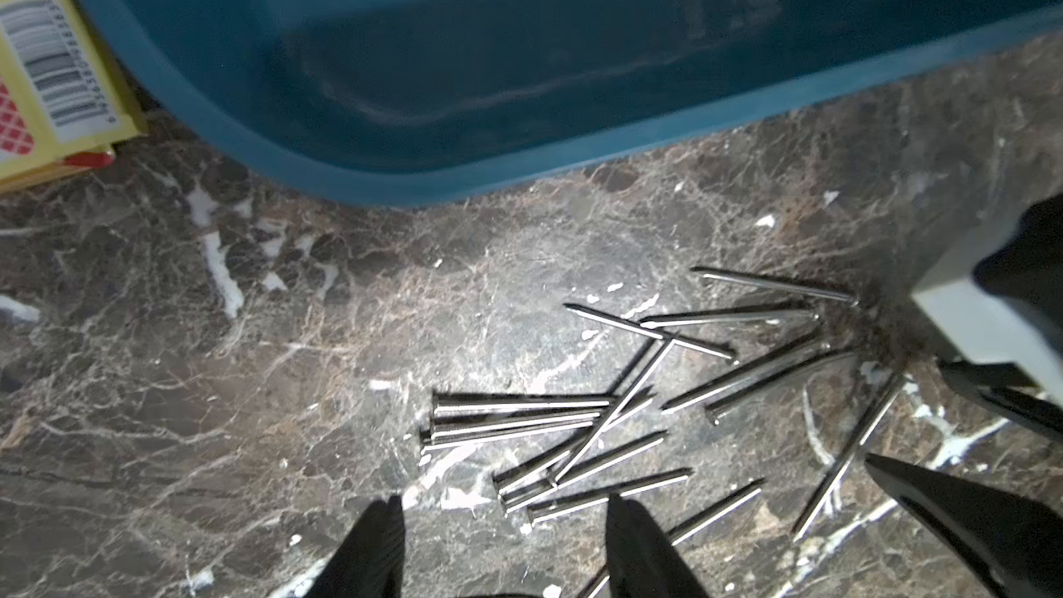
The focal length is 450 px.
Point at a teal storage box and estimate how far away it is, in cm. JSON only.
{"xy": [502, 18], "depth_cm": 13.6}
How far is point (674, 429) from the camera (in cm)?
18.6
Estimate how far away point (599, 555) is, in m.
0.194
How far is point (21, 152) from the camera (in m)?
0.108
